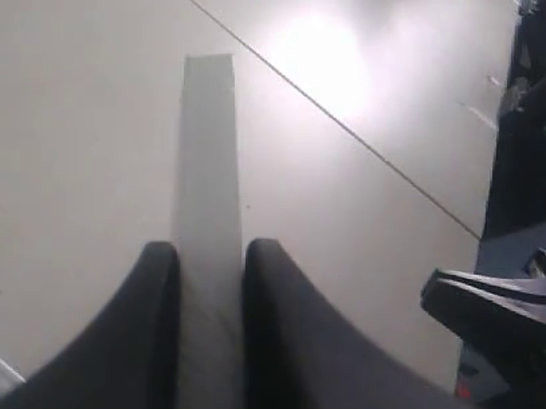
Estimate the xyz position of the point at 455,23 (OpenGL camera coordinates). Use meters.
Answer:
(0.325, 0.324, -1.196)

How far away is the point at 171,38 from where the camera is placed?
2.272ft

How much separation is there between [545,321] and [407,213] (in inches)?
14.63

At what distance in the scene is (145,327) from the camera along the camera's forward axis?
8.5 centimetres

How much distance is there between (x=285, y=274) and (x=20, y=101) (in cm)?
47.8

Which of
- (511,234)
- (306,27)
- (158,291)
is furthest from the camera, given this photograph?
(511,234)

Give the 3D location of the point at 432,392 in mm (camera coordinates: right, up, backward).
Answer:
(16, -19, -74)

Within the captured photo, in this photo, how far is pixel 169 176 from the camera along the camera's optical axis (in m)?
0.569

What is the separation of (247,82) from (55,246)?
1.089ft

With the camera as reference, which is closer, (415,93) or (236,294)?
(236,294)

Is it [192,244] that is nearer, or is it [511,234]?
[192,244]

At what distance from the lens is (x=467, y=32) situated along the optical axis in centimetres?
120.0

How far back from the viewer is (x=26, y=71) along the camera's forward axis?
0.545 meters

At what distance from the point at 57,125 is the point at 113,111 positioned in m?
0.061

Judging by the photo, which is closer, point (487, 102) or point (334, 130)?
point (334, 130)

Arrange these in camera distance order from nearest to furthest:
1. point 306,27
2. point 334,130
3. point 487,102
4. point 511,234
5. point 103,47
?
point 103,47
point 334,130
point 306,27
point 487,102
point 511,234

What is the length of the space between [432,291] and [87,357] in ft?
1.084

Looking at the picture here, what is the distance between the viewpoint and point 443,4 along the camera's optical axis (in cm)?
122.3

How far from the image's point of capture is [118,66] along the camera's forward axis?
2.021 ft

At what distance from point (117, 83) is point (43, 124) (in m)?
0.101

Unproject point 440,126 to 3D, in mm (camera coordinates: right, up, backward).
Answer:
(224, 106, -910)

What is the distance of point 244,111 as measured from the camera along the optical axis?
685 mm

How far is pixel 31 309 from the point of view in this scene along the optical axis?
1.401 feet
